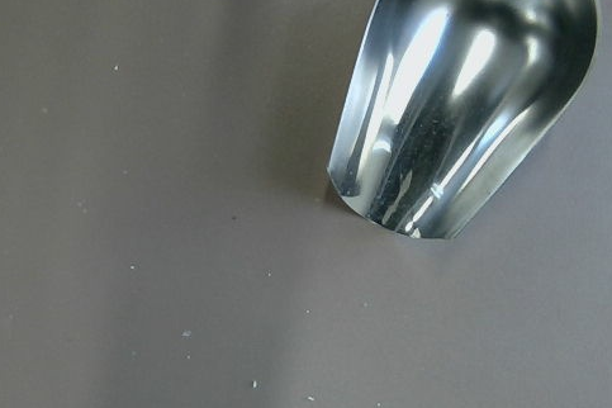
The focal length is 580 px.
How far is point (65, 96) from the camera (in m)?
0.304
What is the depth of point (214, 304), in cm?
30.3
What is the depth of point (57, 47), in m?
0.304
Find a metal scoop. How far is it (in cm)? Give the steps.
Pixel: (475, 55)
Opposite edges: (373, 14), (576, 90)
Span in pixels = √((576 - 373)² + (90 - 14)²) = 217 px
Physical span ≈ 9.9 cm
Depth = focal length · physical span / span in pixels = 580 · 9.9 / 217 = 26.5 cm
